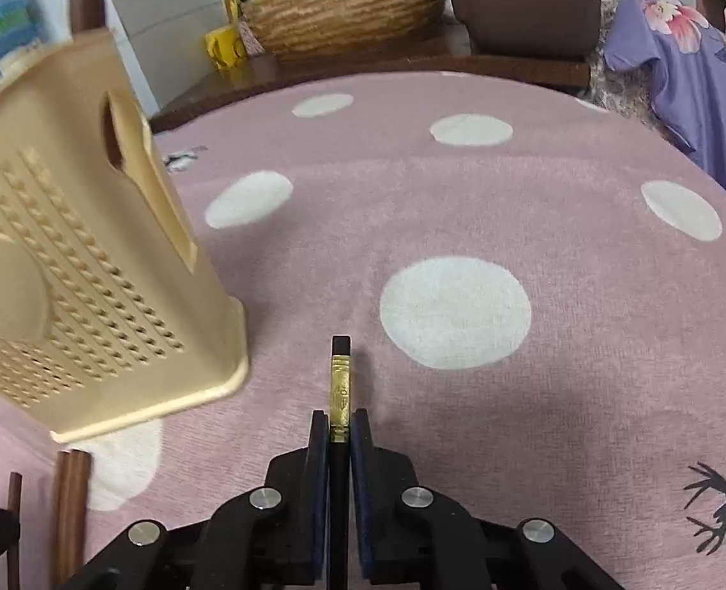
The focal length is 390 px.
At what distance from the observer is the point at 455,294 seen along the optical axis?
183mm

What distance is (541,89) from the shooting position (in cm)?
35.8

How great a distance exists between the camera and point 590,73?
17.10 inches

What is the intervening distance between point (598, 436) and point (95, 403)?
22.0 centimetres

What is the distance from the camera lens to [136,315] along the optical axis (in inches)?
4.91

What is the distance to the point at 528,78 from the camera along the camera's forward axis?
1.525ft

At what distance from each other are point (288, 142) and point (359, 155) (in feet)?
0.294

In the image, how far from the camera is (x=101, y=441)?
15.8 cm

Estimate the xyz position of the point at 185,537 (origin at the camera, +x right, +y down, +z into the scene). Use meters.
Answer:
(-0.035, 0.048, 0.061)

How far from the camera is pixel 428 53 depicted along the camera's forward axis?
0.505 metres

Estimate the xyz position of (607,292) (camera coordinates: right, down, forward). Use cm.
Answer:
(12.0, -0.3, 16.6)

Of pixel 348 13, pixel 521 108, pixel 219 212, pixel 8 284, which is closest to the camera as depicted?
pixel 8 284

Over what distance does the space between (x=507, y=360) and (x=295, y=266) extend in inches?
4.89

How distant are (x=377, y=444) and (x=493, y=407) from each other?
47 millimetres

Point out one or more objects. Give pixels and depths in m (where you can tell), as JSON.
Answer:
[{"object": "yellow mug", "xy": [222, 46], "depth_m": 0.763}, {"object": "gold band", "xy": [340, 388]}, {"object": "round table", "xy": [529, 217], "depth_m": 0.212}]

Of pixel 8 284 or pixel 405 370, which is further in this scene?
pixel 405 370

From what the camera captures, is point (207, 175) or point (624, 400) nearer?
point (624, 400)

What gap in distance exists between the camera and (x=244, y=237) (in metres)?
0.249
